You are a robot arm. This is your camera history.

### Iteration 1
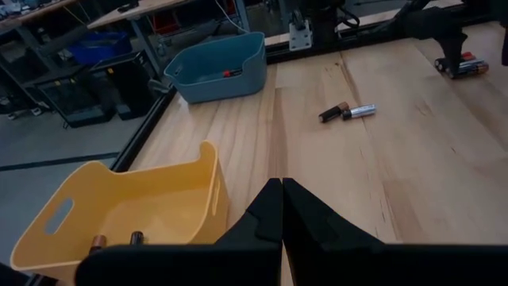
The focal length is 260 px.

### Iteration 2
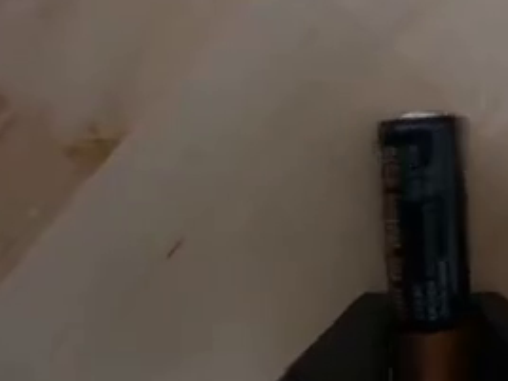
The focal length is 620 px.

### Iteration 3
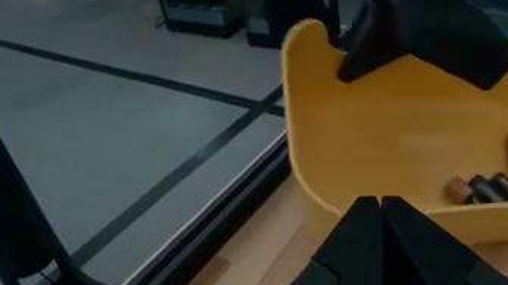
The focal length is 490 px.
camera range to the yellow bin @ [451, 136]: 35.7 cm
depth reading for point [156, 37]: 299.7 cm
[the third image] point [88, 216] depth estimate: 172.7 cm
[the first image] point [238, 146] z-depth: 41.3 cm
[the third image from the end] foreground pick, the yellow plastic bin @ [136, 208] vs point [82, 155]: the yellow plastic bin @ [136, 208]
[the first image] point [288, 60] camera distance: 60.0 cm
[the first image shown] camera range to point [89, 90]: 245.1 cm
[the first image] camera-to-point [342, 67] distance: 51.7 cm
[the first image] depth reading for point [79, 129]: 255.2 cm
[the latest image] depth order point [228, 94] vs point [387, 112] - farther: point [228, 94]
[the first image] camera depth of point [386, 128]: 35.9 cm
